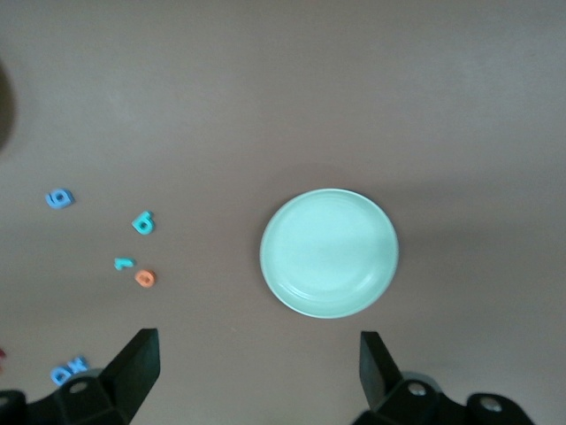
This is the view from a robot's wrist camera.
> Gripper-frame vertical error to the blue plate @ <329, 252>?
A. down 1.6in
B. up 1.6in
A
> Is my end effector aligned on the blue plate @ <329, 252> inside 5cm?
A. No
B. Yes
A
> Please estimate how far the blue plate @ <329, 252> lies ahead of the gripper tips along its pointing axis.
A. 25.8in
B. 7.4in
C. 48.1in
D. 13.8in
D
